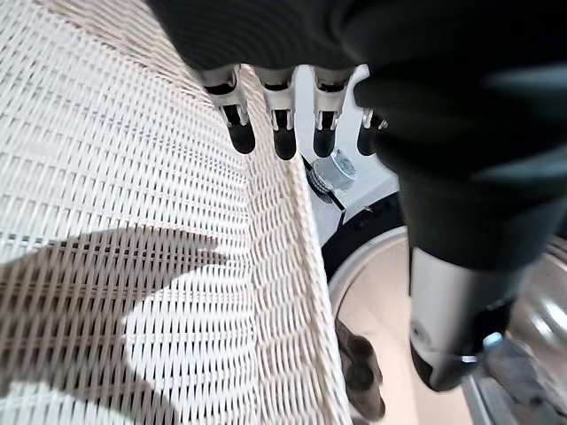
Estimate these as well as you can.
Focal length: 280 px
How far from the camera would you say point (198,51) is in m? Roughly is fine.
=> 0.08 m
When you look at this photo, can you tell me which of the two, point (326,128) or point (27,222), is positioned farther away from the camera that took it?
=> point (27,222)
How far does point (70,266) lie from the point of view of this shot in m? Roughly is fine.
=> 0.20 m
Calculate the distance from point (444,378) to point (326,128). (Unit: m) Roughly is fine.
=> 0.13 m
Let me know the depth of point (444,378). (Unit: m) Roughly is fine.
=> 0.08 m
How far does point (111,135) lie from the point of view of this shot in m? Roughly is fine.
=> 0.26 m
